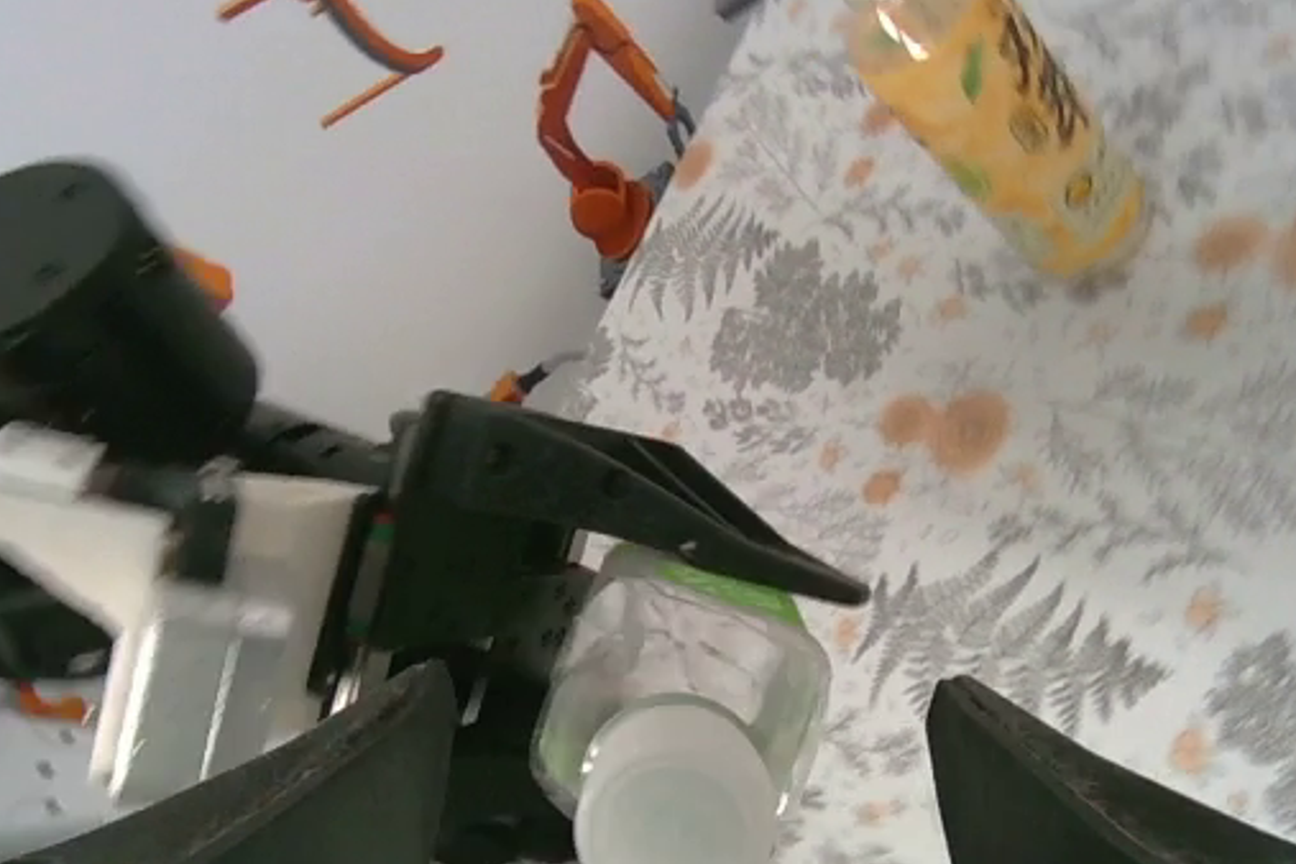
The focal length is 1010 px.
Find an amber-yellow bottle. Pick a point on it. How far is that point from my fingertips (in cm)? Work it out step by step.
Where the fingertips would meet: pixel (688, 690), depth ≈ 14.9 cm
Amber-yellow bottle: pixel (947, 52), depth ≈ 37.3 cm
Ahead = object depth − fingertip depth = 37.3 − 14.9 = 22.4 cm
Right of the fingertips ≈ 9.4 cm
Down from the fingertips ≈ -20.9 cm
Distance = √(ahead² + right² + down²) = √(22.4² + 9.4² + (-20.9)²) = 32.0 cm
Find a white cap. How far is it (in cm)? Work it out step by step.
Pixel: (681, 801)
Edges: (581, 791), (776, 834)
Size in the image = √((776 − 581)² + (834 − 791)²) = 200 px
Actual size ≈ 3.2 cm
Depth = focal length × actual size ÷ size in the image = 1010 × 3.2 ÷ 200 = 16.2 cm
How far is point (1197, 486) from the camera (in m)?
0.43
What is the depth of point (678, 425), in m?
0.69
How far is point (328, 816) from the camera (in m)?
0.10
